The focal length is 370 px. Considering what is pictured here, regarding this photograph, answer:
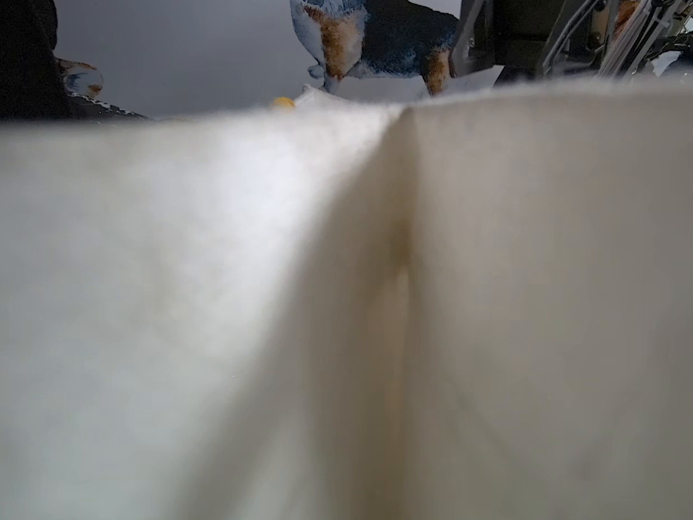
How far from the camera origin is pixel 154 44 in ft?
2.32

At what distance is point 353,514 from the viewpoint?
0.06 meters

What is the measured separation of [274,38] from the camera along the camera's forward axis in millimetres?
665

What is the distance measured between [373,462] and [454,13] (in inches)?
26.96

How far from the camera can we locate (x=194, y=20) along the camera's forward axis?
26.37 inches

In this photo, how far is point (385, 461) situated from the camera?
0.229ft

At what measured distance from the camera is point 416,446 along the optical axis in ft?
0.21

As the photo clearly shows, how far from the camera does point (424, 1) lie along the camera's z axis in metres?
0.58

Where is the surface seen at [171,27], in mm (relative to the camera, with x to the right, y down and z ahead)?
(-285, -368, 683)

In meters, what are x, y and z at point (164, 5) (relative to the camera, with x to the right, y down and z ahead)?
(-0.289, -0.390, 0.665)

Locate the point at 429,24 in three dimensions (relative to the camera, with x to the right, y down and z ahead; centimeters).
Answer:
(14.1, -36.8, 60.4)

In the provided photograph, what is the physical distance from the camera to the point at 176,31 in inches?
27.01

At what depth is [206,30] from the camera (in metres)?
0.68

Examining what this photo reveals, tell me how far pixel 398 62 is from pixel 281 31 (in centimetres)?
20.3
